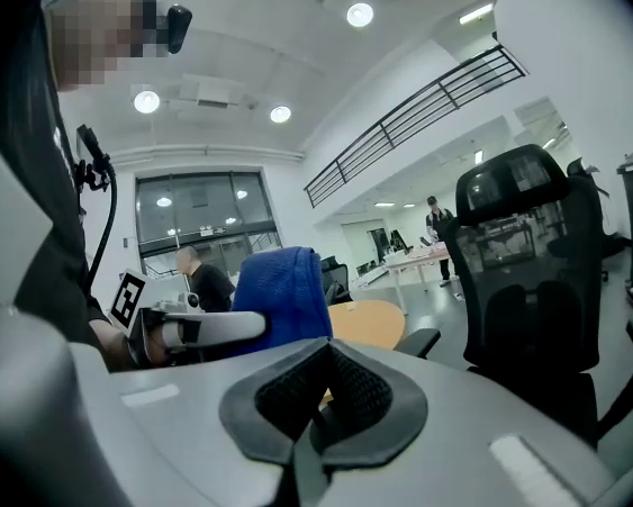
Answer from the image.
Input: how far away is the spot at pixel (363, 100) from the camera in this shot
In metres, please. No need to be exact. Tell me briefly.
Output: 3.2 m.
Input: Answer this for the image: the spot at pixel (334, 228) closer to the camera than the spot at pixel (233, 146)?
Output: No.
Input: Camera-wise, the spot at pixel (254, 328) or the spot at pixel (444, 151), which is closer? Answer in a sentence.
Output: The spot at pixel (254, 328) is nearer.
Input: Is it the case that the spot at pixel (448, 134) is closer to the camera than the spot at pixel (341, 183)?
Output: Yes.
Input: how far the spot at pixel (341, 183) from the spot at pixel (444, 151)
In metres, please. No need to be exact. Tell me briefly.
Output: roughly 2.6 m
